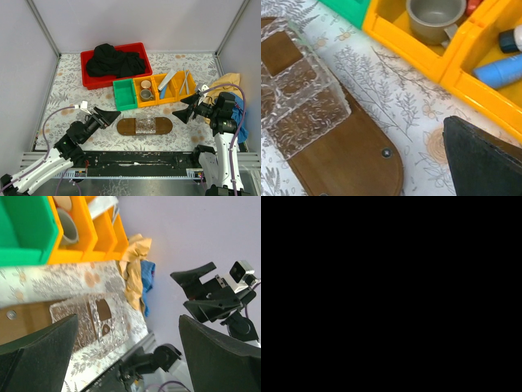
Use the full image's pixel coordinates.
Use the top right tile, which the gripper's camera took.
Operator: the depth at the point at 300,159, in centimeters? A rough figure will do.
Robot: The point at 300,159 sits about 34 centimeters away.
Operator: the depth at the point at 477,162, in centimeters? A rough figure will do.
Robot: The point at 477,162 sits about 11 centimeters away.
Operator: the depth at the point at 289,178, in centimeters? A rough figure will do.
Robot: The point at 289,178 sits about 36 centimeters away.
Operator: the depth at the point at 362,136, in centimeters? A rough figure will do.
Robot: The point at 362,136 sits about 35 centimeters away.
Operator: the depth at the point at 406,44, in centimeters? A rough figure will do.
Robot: The point at 406,44 sits about 37 centimeters away.
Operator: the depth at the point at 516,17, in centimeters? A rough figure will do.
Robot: The point at 516,17 sits about 40 centimeters away.
